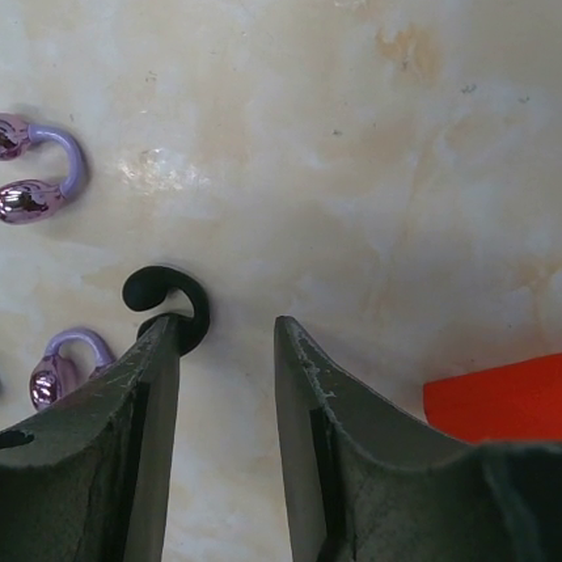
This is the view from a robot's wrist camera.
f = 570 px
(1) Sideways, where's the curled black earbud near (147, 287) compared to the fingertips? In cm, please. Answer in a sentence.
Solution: Taken left-right from the claw, the curled black earbud near (147, 287) is located 2.2cm to the left.
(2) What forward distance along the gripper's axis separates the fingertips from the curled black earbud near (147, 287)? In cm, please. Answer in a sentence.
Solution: The gripper's remaining advance to be level with the curled black earbud near (147, 287) is 1.4cm.
